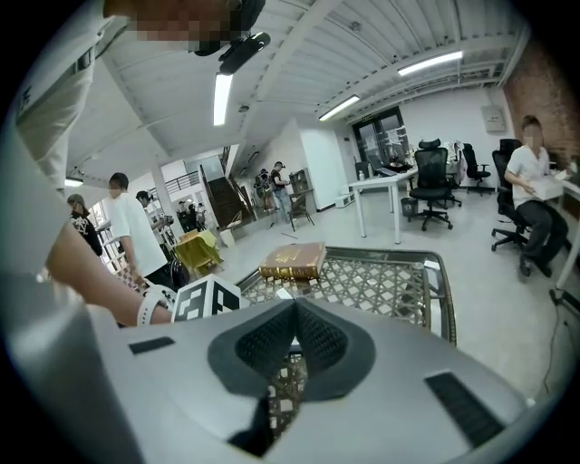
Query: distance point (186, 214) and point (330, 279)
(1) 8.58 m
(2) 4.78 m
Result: (2)
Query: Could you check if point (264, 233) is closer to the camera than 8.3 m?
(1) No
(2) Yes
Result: (2)
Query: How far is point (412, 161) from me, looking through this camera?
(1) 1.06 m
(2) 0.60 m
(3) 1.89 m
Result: (3)
